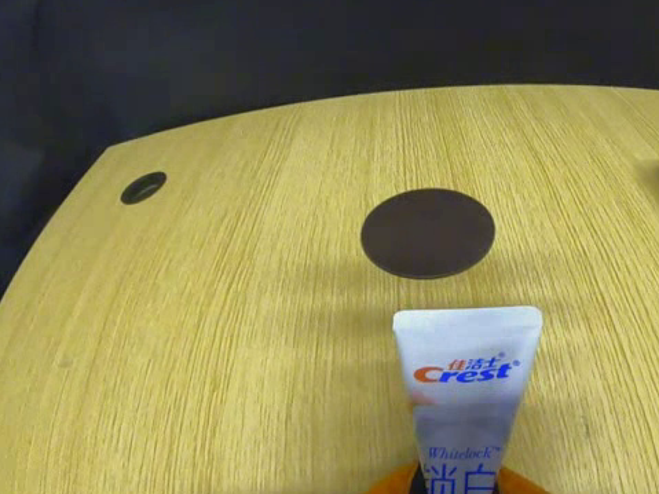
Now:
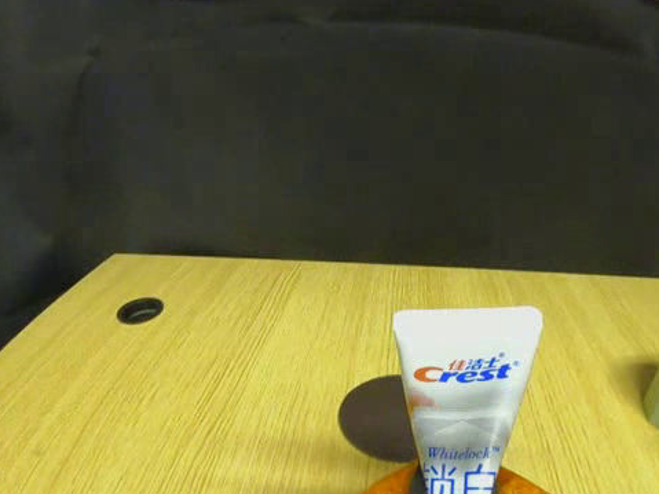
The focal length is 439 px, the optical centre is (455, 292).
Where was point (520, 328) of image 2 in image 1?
moved
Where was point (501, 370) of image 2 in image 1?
moved
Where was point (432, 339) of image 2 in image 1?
moved
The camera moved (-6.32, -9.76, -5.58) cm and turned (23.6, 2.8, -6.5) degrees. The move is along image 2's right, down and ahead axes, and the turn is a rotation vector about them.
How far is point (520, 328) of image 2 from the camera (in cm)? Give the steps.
In image 1: it moved, so can't triangulate
Depth by eye ≈ 10.1 cm
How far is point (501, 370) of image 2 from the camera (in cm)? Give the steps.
In image 1: it moved, so can't triangulate
Depth by eye ≈ 10.3 cm
